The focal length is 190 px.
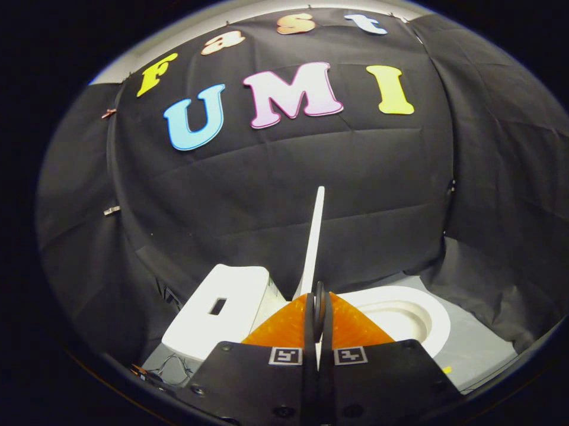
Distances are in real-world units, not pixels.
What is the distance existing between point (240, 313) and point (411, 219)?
2.519 ft

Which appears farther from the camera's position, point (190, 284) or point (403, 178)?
point (190, 284)

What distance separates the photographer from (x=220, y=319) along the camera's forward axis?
0.312 metres

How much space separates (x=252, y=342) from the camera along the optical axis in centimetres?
7.6

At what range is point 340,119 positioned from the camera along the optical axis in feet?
2.033

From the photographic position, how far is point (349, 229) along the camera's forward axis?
742 millimetres

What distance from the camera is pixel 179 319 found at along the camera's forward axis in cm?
30.9

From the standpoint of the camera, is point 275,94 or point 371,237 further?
point 371,237

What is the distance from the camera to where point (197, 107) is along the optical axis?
2.180 ft

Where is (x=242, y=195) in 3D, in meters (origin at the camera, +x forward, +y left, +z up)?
(0.751, 0.166, 0.079)

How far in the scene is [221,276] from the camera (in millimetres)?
467

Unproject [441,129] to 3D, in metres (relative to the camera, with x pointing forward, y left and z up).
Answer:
(0.563, -0.657, 0.441)

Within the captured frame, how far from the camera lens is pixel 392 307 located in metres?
0.389

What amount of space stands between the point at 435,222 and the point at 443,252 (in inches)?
10.18

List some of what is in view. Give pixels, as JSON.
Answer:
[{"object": "pale floor", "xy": [480, 349]}]

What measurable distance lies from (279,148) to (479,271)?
1.091 meters

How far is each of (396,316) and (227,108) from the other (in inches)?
39.06

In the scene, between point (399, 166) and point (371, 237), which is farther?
point (371, 237)
